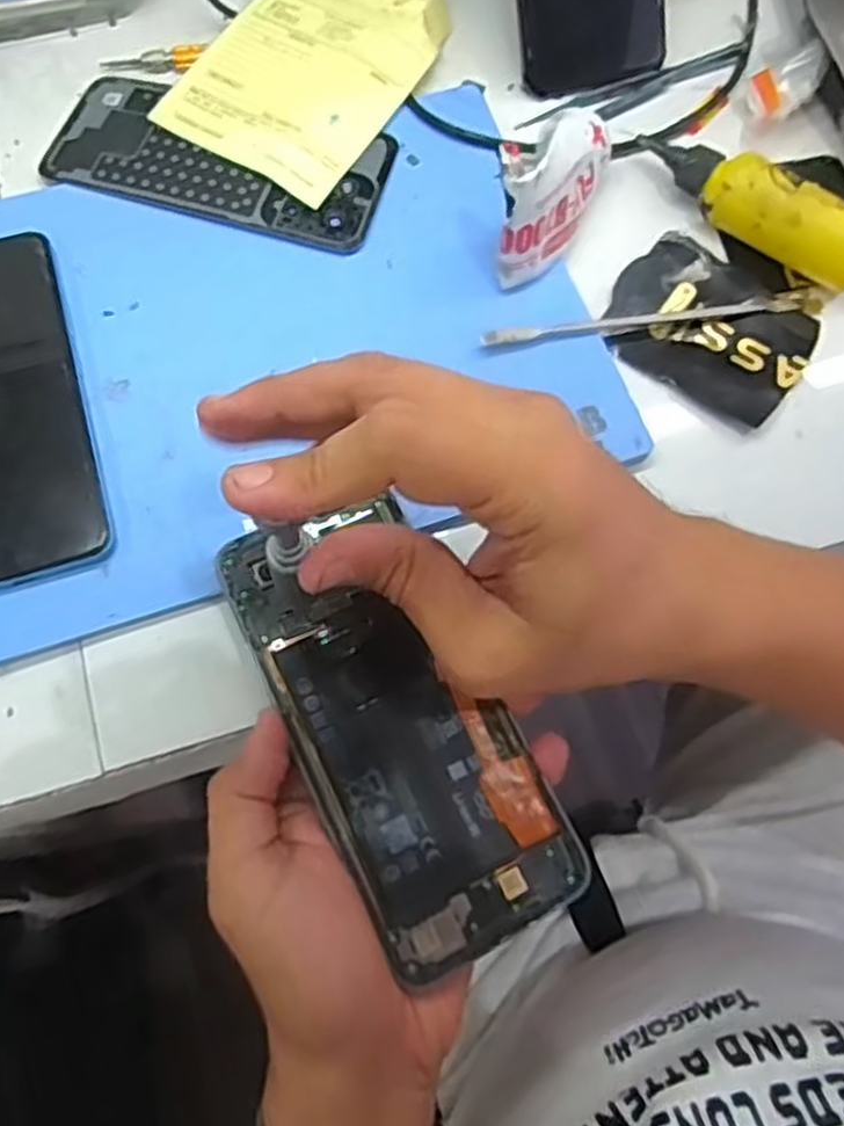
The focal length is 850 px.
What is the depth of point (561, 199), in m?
0.370
